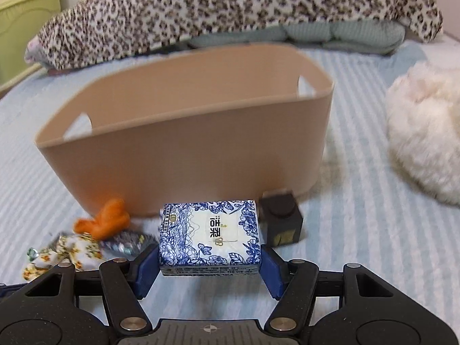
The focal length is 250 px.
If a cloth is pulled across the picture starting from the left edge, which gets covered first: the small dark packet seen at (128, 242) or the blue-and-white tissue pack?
the small dark packet
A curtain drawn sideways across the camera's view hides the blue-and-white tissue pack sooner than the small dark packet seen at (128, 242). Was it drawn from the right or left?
right
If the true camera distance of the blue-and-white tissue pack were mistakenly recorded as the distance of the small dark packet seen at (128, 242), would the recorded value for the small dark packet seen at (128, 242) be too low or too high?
too low
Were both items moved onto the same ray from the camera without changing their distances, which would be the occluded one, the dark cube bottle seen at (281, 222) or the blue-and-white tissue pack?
the dark cube bottle
